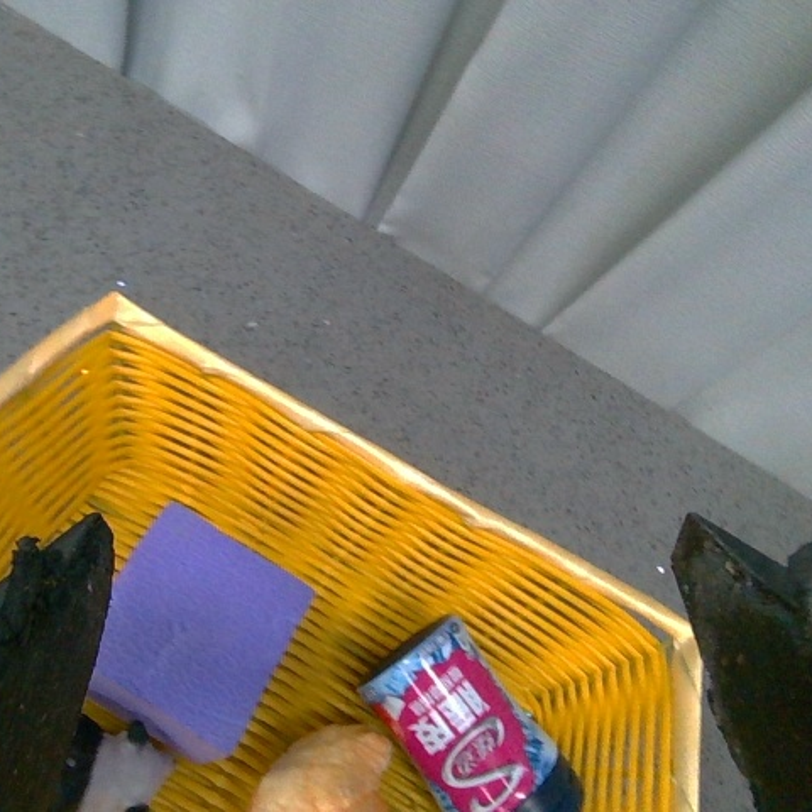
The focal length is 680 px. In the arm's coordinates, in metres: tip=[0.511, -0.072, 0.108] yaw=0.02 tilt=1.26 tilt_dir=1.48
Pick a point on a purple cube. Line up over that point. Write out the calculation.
Purple cube: pixel (203, 616)
Going straight down, the gripper lands at: (206, 755)
Offset right in the picture ≈ -0.006 m
Offset up in the picture ≈ 0.039 m
Picture right, in the arm's axes = (cos(yaw), sin(yaw)) = (cos(0.02), sin(0.02)) = (1.000, 0.020)
Picture up, in the arm's axes = (-sin(yaw), cos(yaw)) = (-0.020, 1.000)
Move = offset right * picture right + offset up * picture up = -0.006 * (1.000, 0.020) + 0.039 * (-0.020, 1.000) = (-0.007, 0.039) m
Goal = tip + move = (0.511, -0.072) + (-0.007, 0.039) = (0.504, -0.033) m
Length of the move = sqrt((-0.007)^2 + 0.039^2) = 0.040 m
Lined up to begin with (within 0.02 m)? 0.040 >= 0.02, so no
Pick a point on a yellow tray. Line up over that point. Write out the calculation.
Yellow tray: pixel (120, 418)
Going straight down, the gripper lands at: (206, 755)
Offset right in the picture ≈ -0.047 m
Offset up in the picture ≈ 0.134 m
Picture right, in the arm's axes = (cos(yaw), sin(yaw)) = (cos(0.02), sin(0.02)) = (1.000, 0.020)
Picture up, in the arm's axes = (-sin(yaw), cos(yaw)) = (-0.020, 1.000)
Move = offset right * picture right + offset up * picture up = -0.047 * (1.000, 0.020) + 0.134 * (-0.020, 1.000) = (-0.050, 0.133) m
Goal = tip + move = (0.511, -0.072) + (-0.050, 0.133) = (0.461, 0.061) m
Length of the move = sqrt((-0.050)^2 + 0.133^2) = 0.142 m
Lined up to begin with (within 0.02 m)? 0.142 >= 0.02, so no
